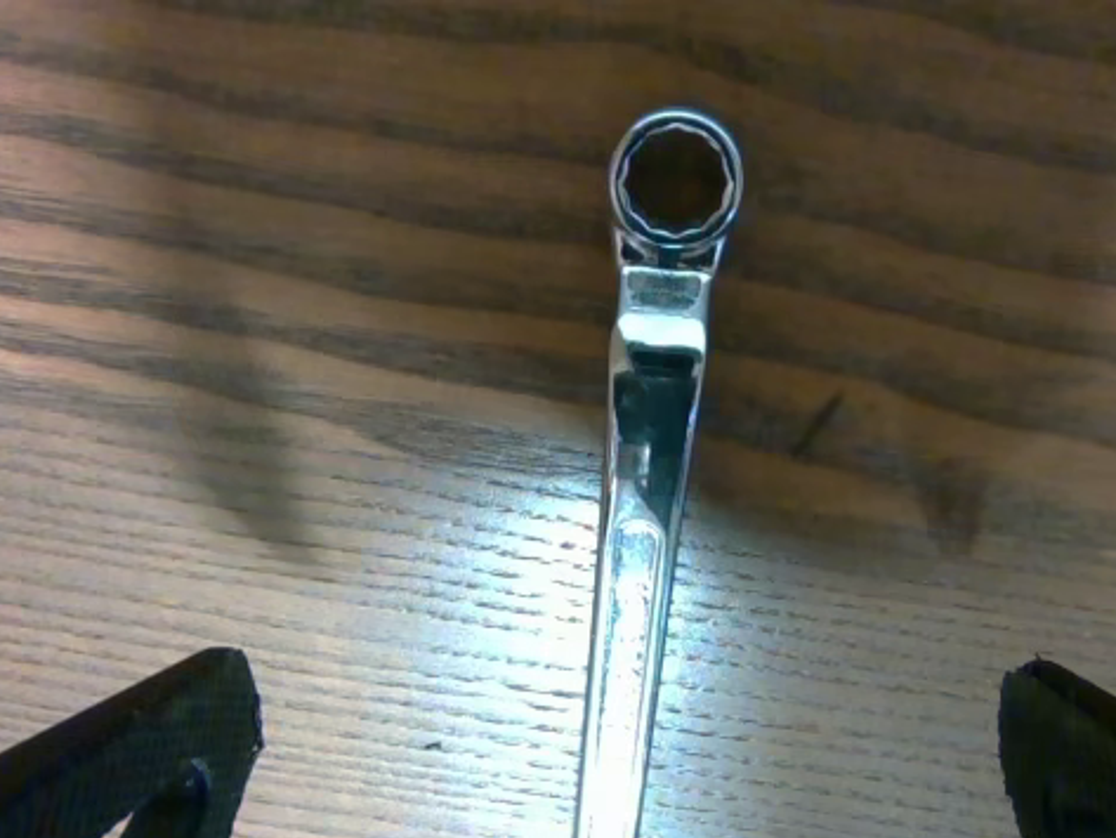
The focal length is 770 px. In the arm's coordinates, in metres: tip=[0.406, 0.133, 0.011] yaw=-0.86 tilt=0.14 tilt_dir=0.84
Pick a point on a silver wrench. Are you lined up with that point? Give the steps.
Silver wrench: pixel (675, 166)
Where the gripper would land: (624, 619)
Offset right in the image: about 0.005 m
Offset up in the image: about 0.063 m
Image right, in the arm's axes = (cos(yaw), sin(yaw)) = (cos(-0.86), sin(-0.86)) = (0.652, -0.758)
Image up, in the arm's axes = (-sin(yaw), cos(yaw)) = (0.758, 0.652)
Move = offset right * image right + offset up * image up = 0.005 * (0.652, -0.758) + 0.063 * (0.758, 0.652) = (0.051, 0.037) m
Target = tip + move = (0.406, 0.133) + (0.051, 0.037) = (0.457, 0.170) m
Length of the move = sqrt(0.051^2 + 0.037^2) = 0.063 m
Lined up (within 0.02 m)? 0.063 >= 0.02, so no
